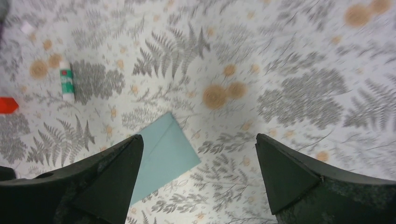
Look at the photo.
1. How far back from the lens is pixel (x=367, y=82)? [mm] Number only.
340
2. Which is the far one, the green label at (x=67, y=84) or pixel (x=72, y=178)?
green label at (x=67, y=84)
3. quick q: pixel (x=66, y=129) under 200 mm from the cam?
No.
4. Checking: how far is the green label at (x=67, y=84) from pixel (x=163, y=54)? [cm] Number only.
19.6
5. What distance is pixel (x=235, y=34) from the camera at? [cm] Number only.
36.7
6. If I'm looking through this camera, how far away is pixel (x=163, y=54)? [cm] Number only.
38.2
